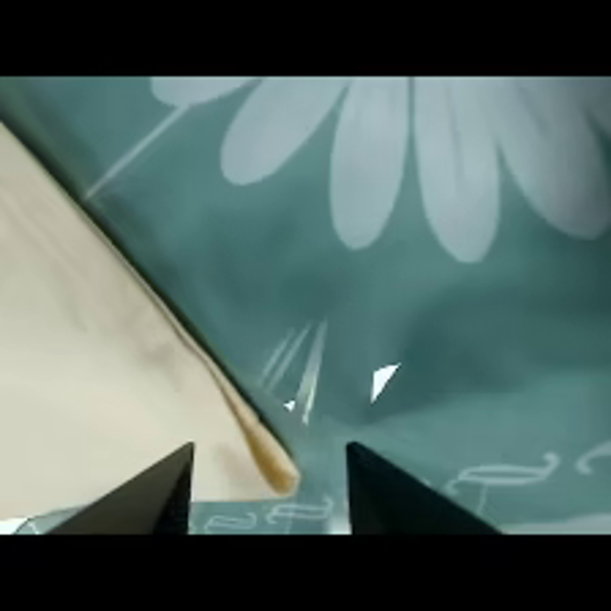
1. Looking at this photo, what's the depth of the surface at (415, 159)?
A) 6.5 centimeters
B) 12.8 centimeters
B)
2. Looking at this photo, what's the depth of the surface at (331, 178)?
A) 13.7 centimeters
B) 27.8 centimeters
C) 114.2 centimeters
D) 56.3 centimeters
A)
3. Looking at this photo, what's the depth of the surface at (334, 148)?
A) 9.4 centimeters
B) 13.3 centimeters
B)
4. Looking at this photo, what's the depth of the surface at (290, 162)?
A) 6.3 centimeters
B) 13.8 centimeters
B)
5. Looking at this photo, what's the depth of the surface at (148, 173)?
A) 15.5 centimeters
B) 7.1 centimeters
A)
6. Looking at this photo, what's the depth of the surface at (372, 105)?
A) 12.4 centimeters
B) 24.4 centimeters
A)
